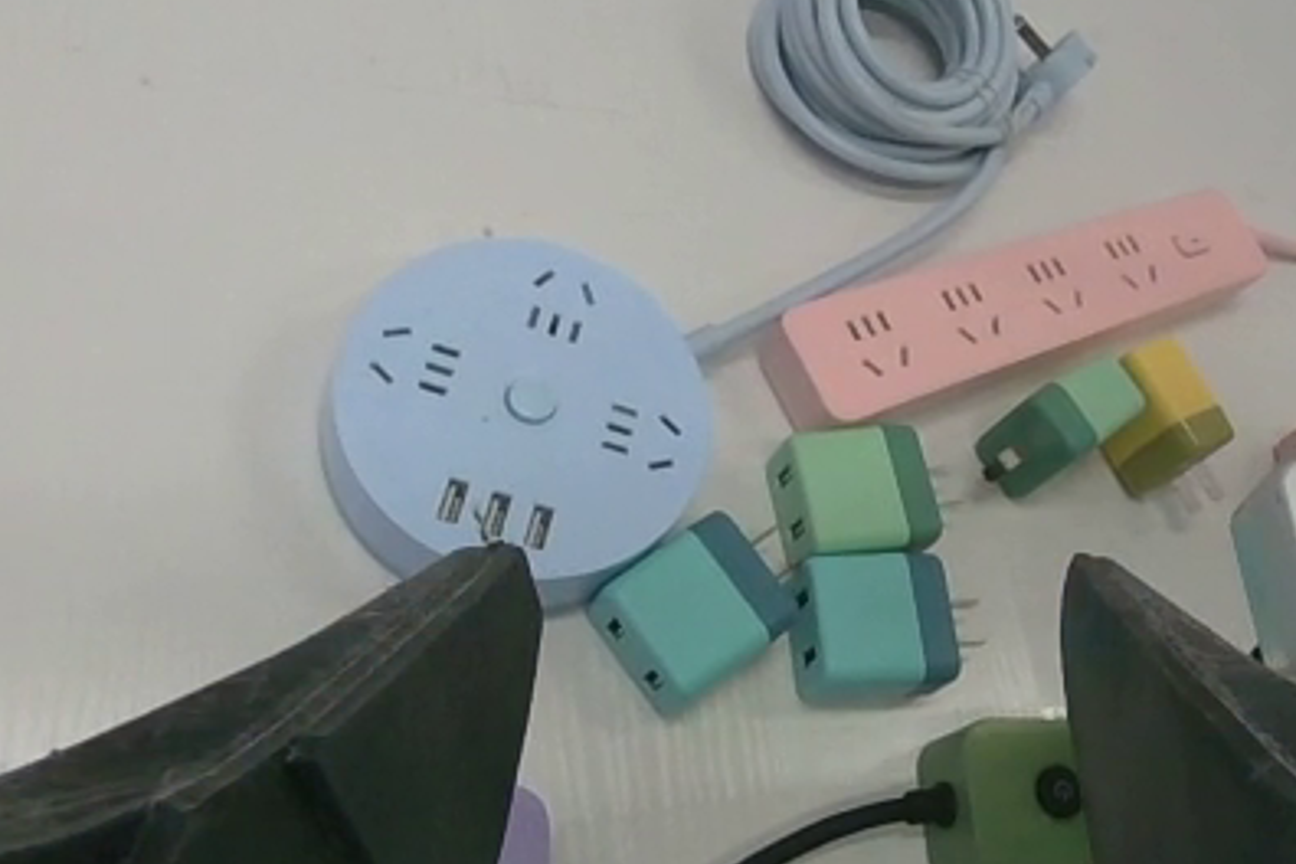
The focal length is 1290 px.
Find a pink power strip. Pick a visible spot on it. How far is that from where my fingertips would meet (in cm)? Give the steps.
Where the fingertips would meet: pixel (793, 570), depth ≈ 15.0 cm
Pink power strip: pixel (852, 355), depth ≈ 41.9 cm
Forward = object depth - fingertip depth = 41.9 - 15.0 = 26.9 cm
Right of the fingertips ≈ 1.1 cm
Down from the fingertips ≈ -4.1 cm
Distance = sqrt(forward^2 + right^2 + down^2) = sqrt(26.9^2 + 1.1^2 + (-4.1)^2) = 27.2 cm
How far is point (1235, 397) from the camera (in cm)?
52.5
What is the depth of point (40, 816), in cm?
7.1
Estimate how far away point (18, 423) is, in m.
0.333
